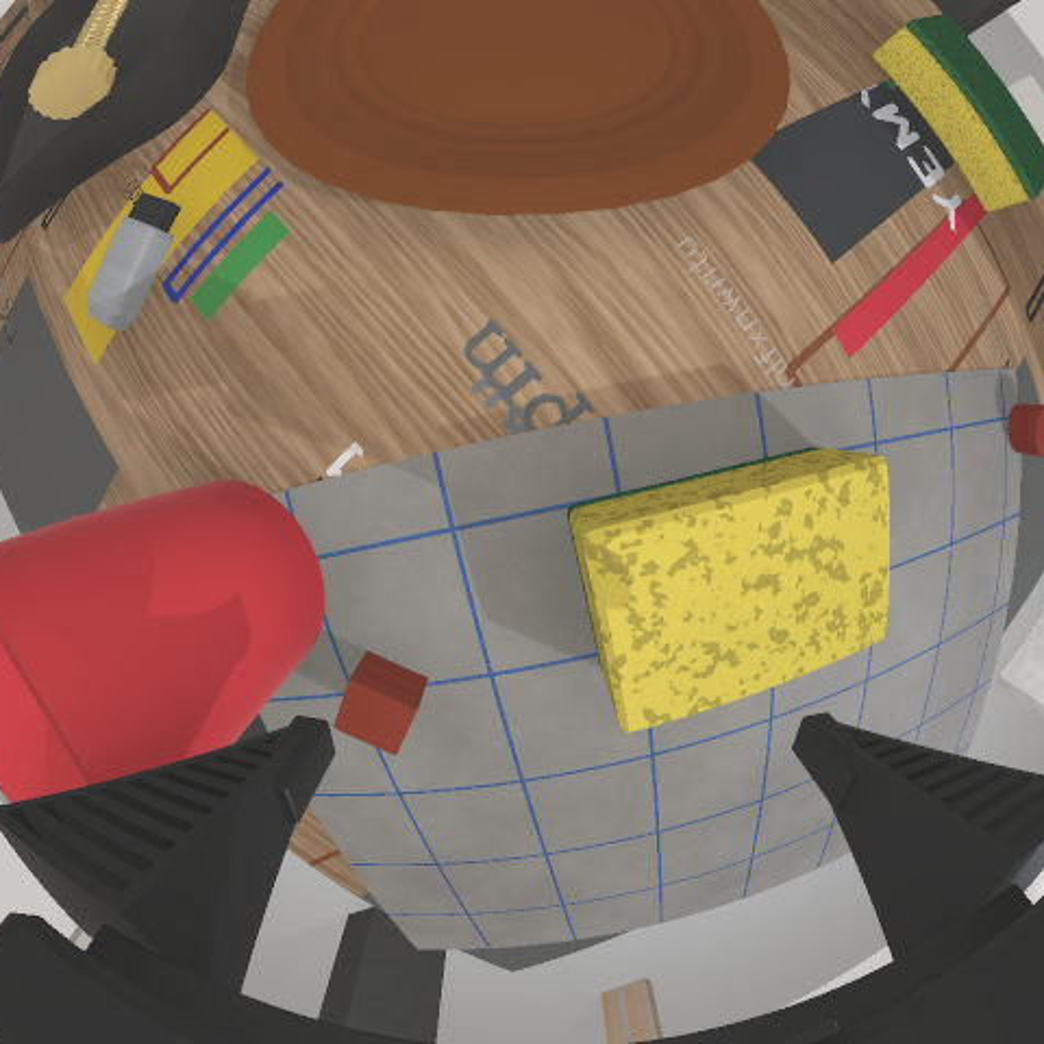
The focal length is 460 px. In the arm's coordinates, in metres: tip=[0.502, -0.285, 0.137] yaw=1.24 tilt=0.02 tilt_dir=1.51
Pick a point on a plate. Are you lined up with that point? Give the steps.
Plate: at (518, 98)
Going straight down, the gripper lands at: (550, 607)
Offset right in the picture ≈ -0.015 m
Offset up in the picture ≈ 0.172 m
Picture right, in the arm's axes = (cos(yaw), sin(yaw)) = (cos(1.24), sin(1.24)) = (0.325, 0.946)
Picture up, in the arm's axes = (-sin(yaw), cos(yaw)) = (-0.946, 0.325)
Move = offset right · picture right + offset up · picture up = -0.015 · (0.325, 0.946) + 0.172 · (-0.946, 0.325) = (-0.168, 0.042) m
Goal = tip + move = (0.502, -0.285) + (-0.168, 0.042) = (0.334, -0.243) m
Distance to move = √((-0.168)² + 0.042²) = 0.173 m
Lined up (within 0.02 m)? 0.173 ≥ 0.02, so no
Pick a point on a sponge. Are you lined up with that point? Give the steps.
Sponge: at (734, 579)
Going straight down, the gripper lands at: (550, 607)
Offset right in the picture ≈ 0.042 m
Offset up in the picture ≈ 0.023 m
Picture right, in the arm's axes = (cos(yaw), sin(yaw)) = (cos(1.24), sin(1.24)) = (0.325, 0.946)
Picture up, in the arm's axes = (-sin(yaw), cos(yaw)) = (-0.946, 0.325)
Move = offset right · picture right + offset up · picture up = 0.042 · (0.325, 0.946) + 0.023 · (-0.946, 0.325) = (-0.008, 0.047) m
Goal = tip + move = (0.502, -0.285) + (-0.008, 0.047) = (0.494, -0.238) m
Distance to move = √((-0.008)² + 0.047²) = 0.048 m
Lined up (within 0.02 m)? 0.048 ≥ 0.02, so no
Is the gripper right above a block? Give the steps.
Block: at (379, 703)
Going straight down, the gripper lands at: (550, 607)
Offset right in the picture ≈ -0.054 m
Offset up in the picture ≈ -0.027 m
Picture right, in the arm's axes = (cos(yaw), sin(yaw)) = (cos(1.24), sin(1.24)) = (0.325, 0.946)
Picture up, in the arm's axes = (-sin(yaw), cos(yaw)) = (-0.946, 0.325)
Move = offset right · picture right + offset up · picture up = -0.054 · (0.325, 0.946) + (-0.027) · (-0.946, 0.325) = (0.008, -0.060) m
Goal = tip + move = (0.502, -0.285) + (0.008, -0.060) = (0.510, -0.345) m
Distance to move = √(0.008² + (-0.060)²) = 0.061 m
Lined up (within 0.02 m)? 0.061 ≥ 0.02, so no
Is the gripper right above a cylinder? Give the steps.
Cylinder: at (1029, 429)
Going straight down, the gripper lands at: (550, 607)
Offset right in the picture ≈ 0.226 m
Offset up in the picture ≈ 0.080 m
Picture right, in the arm's axes = (cos(yaw), sin(yaw)) = (cos(1.24), sin(1.24)) = (0.325, 0.946)
Picture up, in the arm's axes = (-sin(yaw), cos(yaw)) = (-0.946, 0.325)
Move = offset right · picture right + offset up · picture up = 0.226 · (0.325, 0.946) + 0.080 · (-0.946, 0.325) = (-0.002, 0.240) m
Goal = tip + move = (0.502, -0.285) + (-0.002, 0.240) = (0.500, -0.045) m
Distance to move = √((-0.002)² + 0.240²) = 0.240 m
Lined up (within 0.02 m)? 0.240 ≥ 0.02, so no
